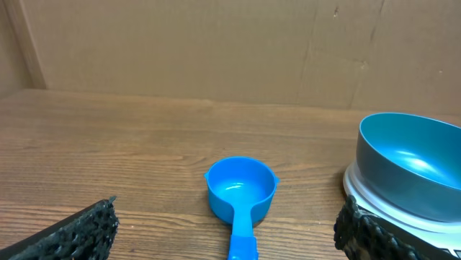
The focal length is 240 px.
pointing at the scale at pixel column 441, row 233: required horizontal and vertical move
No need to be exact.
right by 234 millimeters, down by 144 millimeters

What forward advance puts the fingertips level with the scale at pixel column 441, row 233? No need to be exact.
112 millimeters

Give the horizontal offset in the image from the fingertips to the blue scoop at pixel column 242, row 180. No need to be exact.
right by 16 millimeters

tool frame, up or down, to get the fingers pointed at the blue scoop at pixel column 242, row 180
down

